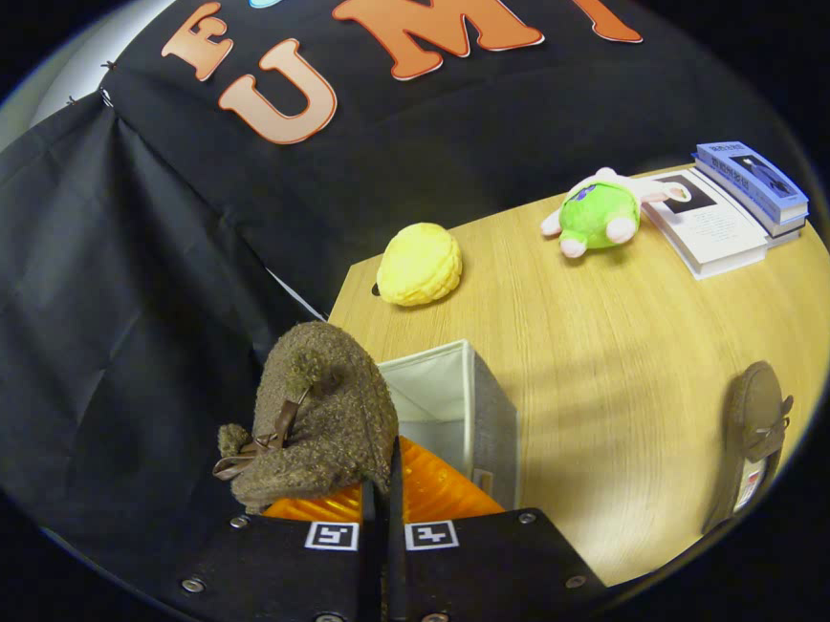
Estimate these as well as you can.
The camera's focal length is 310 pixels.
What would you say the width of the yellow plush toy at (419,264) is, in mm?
Around 143 millimeters.
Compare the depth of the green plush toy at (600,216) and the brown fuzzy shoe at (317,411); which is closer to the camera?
The brown fuzzy shoe.
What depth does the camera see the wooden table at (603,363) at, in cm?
Around 30.0 centimeters.
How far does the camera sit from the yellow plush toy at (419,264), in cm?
Around 49.9 centimeters.
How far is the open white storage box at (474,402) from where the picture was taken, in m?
Around 0.195 meters.
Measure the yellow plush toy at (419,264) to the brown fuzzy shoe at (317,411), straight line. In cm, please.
Around 40.7 centimeters.
